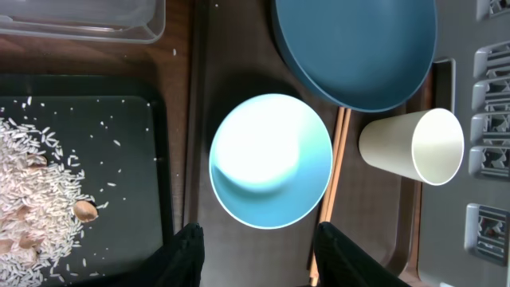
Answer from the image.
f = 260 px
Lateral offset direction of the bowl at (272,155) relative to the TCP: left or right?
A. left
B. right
B
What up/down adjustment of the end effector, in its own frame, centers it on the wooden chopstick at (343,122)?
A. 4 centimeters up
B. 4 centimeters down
B
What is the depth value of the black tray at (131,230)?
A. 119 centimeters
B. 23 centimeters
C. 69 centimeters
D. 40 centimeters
B
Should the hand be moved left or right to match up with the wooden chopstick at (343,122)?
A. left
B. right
B
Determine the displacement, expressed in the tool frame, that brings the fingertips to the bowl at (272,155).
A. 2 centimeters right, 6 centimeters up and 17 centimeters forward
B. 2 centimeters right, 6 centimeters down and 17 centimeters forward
B
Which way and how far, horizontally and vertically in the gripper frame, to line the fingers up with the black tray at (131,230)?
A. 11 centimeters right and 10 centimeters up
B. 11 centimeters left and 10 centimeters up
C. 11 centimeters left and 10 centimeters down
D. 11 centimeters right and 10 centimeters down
C
